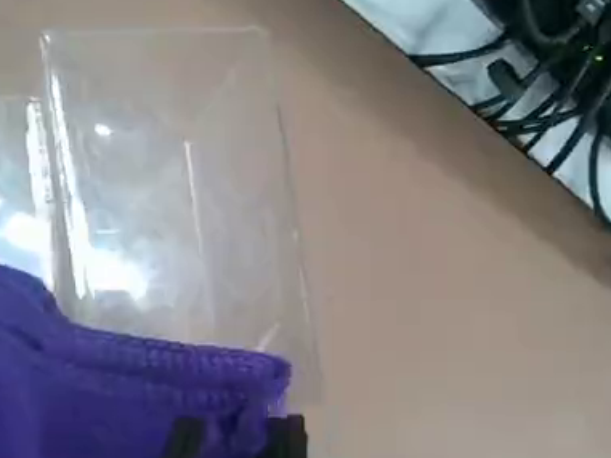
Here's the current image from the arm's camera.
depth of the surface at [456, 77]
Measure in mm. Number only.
423
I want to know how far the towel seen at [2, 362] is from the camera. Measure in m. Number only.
0.20
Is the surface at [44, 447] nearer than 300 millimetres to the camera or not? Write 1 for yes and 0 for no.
1
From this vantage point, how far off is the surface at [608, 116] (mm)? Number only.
426
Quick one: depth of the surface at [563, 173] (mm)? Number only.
441
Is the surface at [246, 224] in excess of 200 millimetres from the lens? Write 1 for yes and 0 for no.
1
